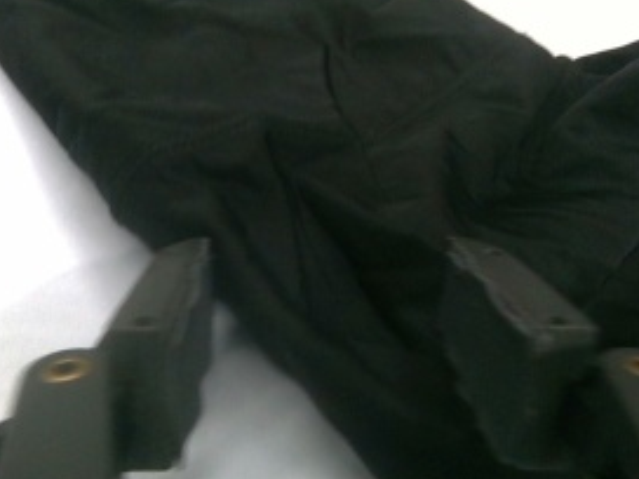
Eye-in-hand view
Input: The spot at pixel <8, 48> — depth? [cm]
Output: Depth: 16.4 centimetres.
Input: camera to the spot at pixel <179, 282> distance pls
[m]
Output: Roughly 0.084 metres from the viewpoint.
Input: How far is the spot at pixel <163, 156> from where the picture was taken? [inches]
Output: Looks like 5.6 inches.
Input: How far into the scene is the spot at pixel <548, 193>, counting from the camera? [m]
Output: About 0.186 metres from the camera.
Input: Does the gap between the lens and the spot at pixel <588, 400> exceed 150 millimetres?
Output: no
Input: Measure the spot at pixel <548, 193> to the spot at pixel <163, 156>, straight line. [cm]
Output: Straight line: 13.2 centimetres.
